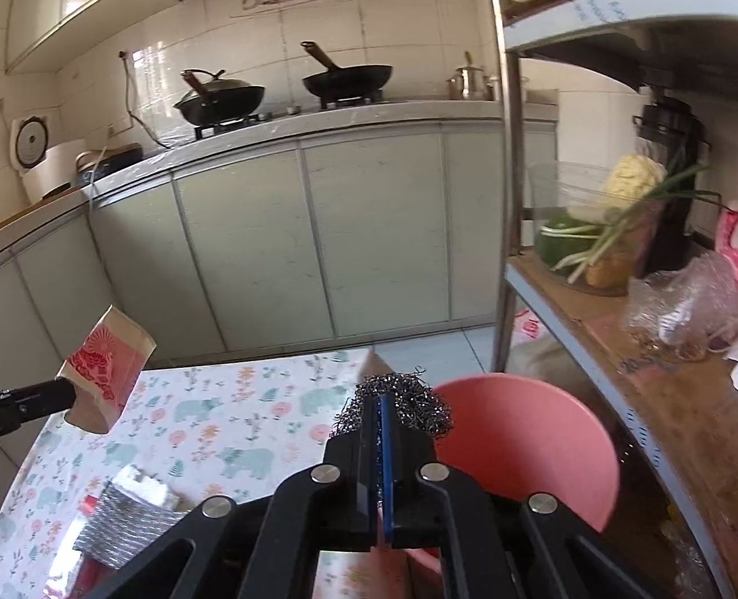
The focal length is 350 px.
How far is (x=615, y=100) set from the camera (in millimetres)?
585

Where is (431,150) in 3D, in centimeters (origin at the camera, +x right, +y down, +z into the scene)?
(17.3, -41.8, 90.5)

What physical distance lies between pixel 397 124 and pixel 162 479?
0.929 metres

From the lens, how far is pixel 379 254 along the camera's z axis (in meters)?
1.052

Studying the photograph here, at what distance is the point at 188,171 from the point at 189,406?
2.514ft

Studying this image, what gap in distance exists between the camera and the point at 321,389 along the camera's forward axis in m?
0.383

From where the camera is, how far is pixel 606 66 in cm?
39.2

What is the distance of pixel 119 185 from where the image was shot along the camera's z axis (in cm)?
84.2

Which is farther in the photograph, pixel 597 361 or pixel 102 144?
pixel 102 144

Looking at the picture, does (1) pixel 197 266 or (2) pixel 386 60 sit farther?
(2) pixel 386 60

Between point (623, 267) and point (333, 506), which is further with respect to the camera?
point (623, 267)

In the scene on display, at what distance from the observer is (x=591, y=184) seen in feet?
1.403

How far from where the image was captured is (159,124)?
1237mm

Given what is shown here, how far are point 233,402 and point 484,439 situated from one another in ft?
0.997

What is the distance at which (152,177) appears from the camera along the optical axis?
2.820 feet

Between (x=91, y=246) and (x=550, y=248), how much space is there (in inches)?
50.39

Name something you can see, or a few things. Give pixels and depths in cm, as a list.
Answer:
- steel-wool scrubber (409,394): 12.0 cm
- silver foil packet (120,519): 21.2 cm
- pink basin (534,451): 35.1 cm

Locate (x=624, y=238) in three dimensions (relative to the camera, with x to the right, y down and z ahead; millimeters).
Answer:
(328, -83, 358)
